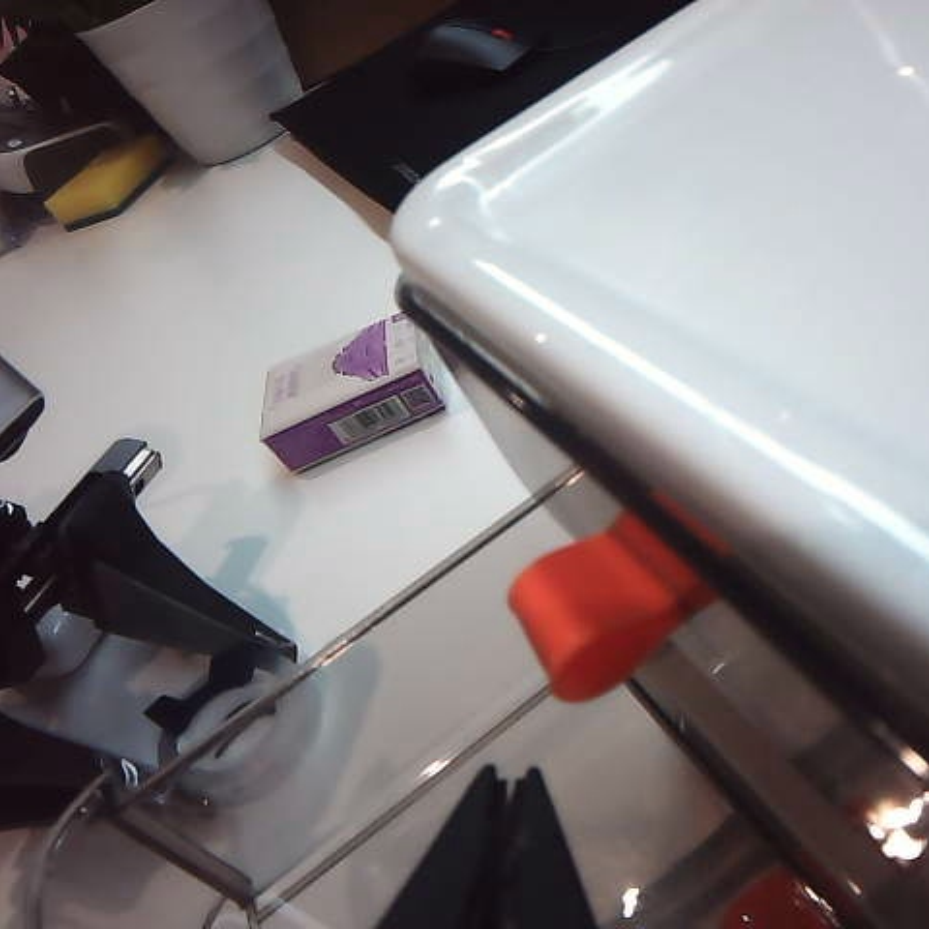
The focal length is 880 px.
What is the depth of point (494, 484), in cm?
33.7
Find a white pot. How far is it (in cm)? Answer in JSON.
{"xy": [200, 66], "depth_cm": 74.0}
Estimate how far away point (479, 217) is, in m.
0.121
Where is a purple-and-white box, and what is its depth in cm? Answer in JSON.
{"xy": [355, 397], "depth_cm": 36.7}
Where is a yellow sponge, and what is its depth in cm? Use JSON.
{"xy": [91, 179], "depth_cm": 82.3}
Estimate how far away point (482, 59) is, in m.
0.601
